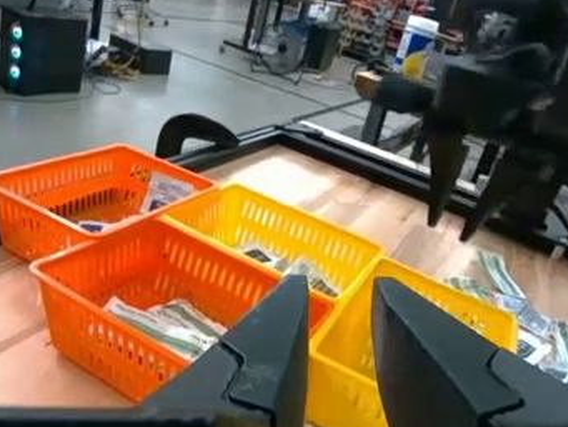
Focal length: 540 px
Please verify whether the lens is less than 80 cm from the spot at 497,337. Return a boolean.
True

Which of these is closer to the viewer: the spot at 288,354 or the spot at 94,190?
The spot at 288,354.

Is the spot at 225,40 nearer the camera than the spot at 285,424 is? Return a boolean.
False

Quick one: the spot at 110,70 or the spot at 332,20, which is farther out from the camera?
The spot at 332,20.

